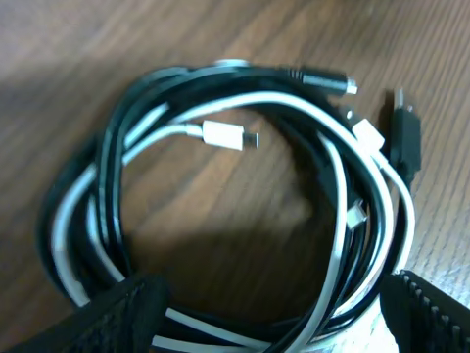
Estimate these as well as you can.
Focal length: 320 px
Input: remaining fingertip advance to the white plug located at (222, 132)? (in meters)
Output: 0.062
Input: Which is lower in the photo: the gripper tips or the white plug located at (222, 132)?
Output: the gripper tips
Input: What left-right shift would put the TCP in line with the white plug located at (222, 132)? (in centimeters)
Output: 2.3 to the left
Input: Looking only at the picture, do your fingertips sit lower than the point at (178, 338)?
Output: no
